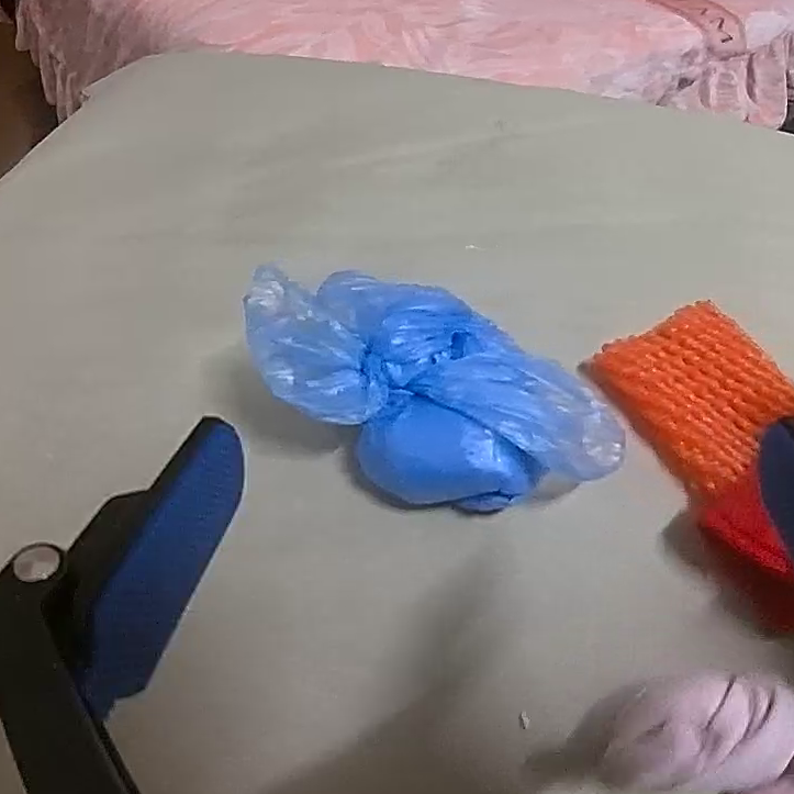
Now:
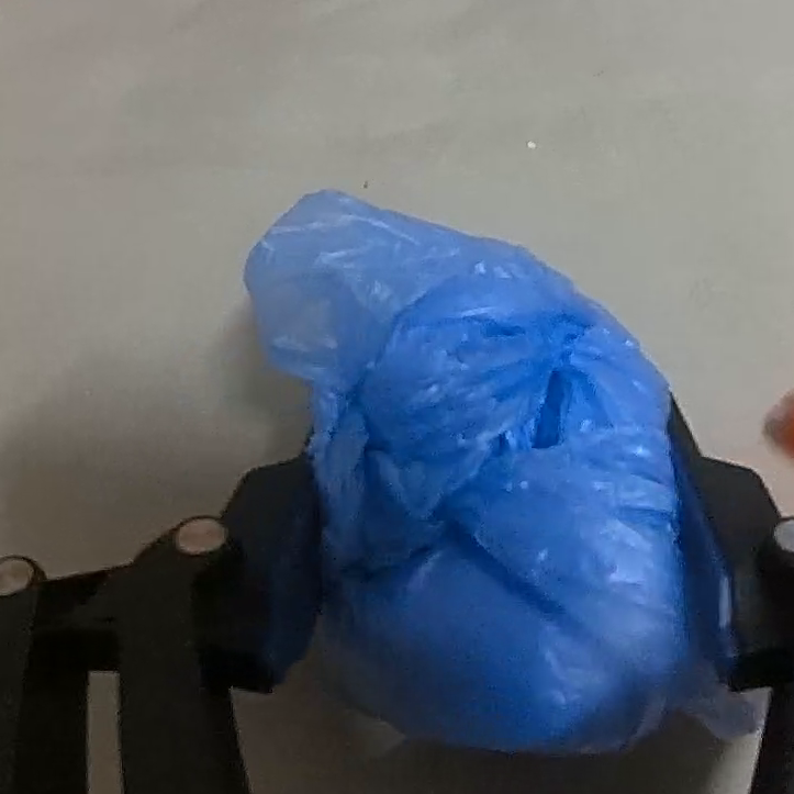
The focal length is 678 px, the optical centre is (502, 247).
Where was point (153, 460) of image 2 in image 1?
[263, 384]
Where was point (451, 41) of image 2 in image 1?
[422, 187]
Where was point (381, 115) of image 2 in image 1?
[382, 227]
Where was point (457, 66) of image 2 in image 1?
[425, 202]
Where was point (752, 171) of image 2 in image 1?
[594, 263]
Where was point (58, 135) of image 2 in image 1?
[174, 219]
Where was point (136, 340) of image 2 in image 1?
[248, 329]
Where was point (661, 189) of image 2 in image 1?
[539, 271]
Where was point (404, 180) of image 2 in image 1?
[397, 261]
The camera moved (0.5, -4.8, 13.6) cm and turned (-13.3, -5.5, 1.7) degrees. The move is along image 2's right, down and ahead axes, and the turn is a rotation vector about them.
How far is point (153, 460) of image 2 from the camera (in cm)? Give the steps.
In image 1: (263, 384)
Lens distortion: too large to triangulate
Depth by eye ~ 12.1 cm
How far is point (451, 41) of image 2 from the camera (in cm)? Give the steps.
In image 1: (422, 187)
Lens distortion: small
Without the rotation = (422, 187) rotated by (13.3, 5.5, -1.7) degrees = (481, 25)
Parallax in x = 481 - 451 = 30 px
Pixels from centre = 481 - 502 = -21 px
Depth = (focal length * move right - pixels from centre * move ahead) / parallax = (678 * 0.5 - (-21) * 13.6) / 30 = (339 - (-285.6)) / 30 = 624.6 / 30 = 20.8 cm
